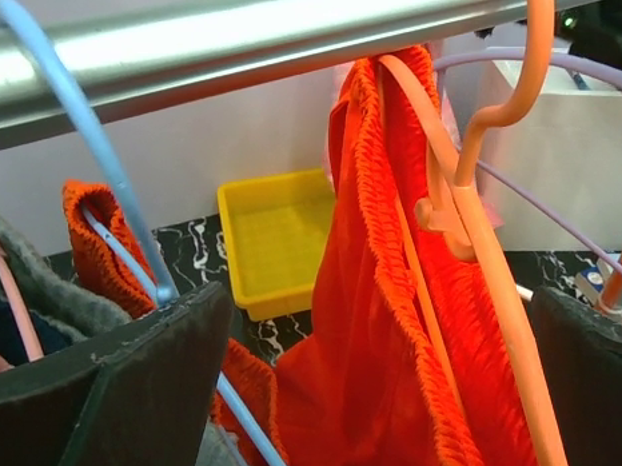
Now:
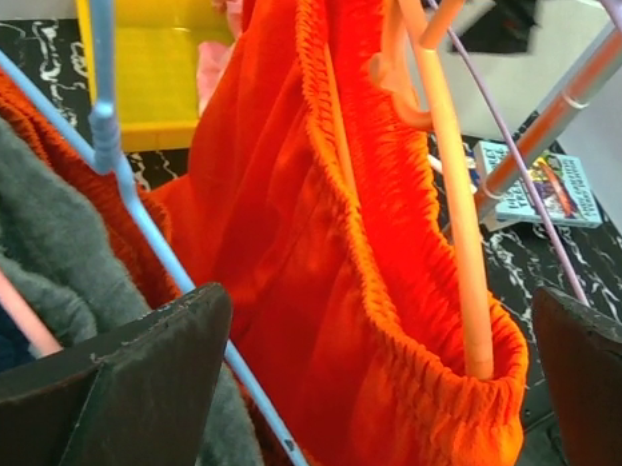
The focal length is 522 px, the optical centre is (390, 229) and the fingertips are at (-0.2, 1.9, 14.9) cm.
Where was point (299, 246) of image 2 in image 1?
[397, 392]
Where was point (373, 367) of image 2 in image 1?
out of view
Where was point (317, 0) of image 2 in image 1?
[377, 162]
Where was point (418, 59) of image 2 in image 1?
[455, 197]
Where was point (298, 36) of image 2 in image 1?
[360, 197]
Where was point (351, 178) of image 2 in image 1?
[433, 318]
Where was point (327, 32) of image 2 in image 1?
[396, 187]
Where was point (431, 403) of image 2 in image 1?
out of view
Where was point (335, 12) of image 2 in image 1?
[403, 167]
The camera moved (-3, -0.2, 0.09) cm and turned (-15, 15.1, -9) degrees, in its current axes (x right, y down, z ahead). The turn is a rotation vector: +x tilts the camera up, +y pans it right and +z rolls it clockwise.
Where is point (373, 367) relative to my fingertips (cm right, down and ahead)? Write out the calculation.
Match in image 1: out of view, so can't triangulate
Estimated depth ≈ 20.8 cm
Right of the camera = (x - centre x) × depth / focal length = (373 - 390) × 20.8 / 522 = -0.7 cm
Down from the camera = (y - centre y) × depth / focal length = (367 - 229) × 20.8 / 522 = 5.5 cm
Offset = (right, down, depth) - fingertips = (-0.7, 5.5, 20.8) - (-0.2, 1.9, 14.9) = (-0.5, 3.6, 5.9) cm
Would the fingertips close on that exact spot? no
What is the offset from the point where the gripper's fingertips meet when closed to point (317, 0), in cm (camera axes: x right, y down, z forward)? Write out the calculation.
Match in image 1: (377, 162)
Lens distortion: small
Corrected for the turn = (377, 162) rotated by (15, -15.1, 9) degrees = (252, -5)
Parallax in x = 252 - 317 = -65 px
Pixels from centre = 252 - 390 = -138 px
Depth = (focal length × move right - pixels from centre × move ahead) / parallax = (522 × (-3) - (-138) × 0.09) / (-65) = (-1566 - (-12.42)) / (-65) = -1553.58 / (-65) = 23.9 cm
Right of the camera = (x - centre x) × depth / focal length = (317 - 390) × 23.9 / 522 = -3.3 cm
Down from the camera = (y - centre y) × depth / focal length = (0 - 229) × 23.9 / 522 = -10.5 cm
Offset = (right, down, depth) - fingertips = (-3.3, -10.5, 23.9) - (-0.2, 1.9, 14.9) = (-3.1, -12.4, 9.0) cm
Would the fingertips close on that exact spot? no
